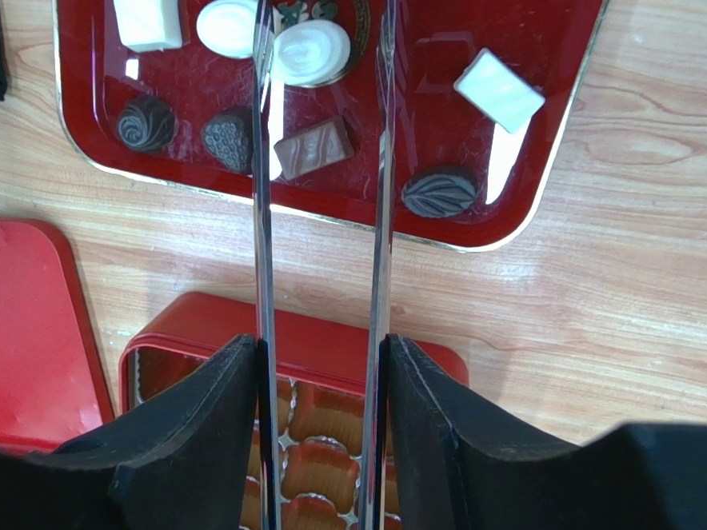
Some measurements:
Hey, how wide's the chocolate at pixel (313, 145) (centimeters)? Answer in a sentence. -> For the chocolate at pixel (313, 145), the width is 2.0 cm.
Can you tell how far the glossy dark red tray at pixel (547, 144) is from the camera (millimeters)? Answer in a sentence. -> Along the camera's viewing axis, the glossy dark red tray at pixel (547, 144) is 226 mm out.
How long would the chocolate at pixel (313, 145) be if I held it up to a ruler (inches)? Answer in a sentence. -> The maximum extent of the chocolate at pixel (313, 145) is roughly 1.4 in.
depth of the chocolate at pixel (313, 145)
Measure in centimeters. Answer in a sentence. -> The camera is separated from the chocolate at pixel (313, 145) by 24.6 cm.
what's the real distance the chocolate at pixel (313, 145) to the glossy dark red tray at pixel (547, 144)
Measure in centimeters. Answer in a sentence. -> As the crow flies, the chocolate at pixel (313, 145) to the glossy dark red tray at pixel (547, 144) is 10.5 cm.
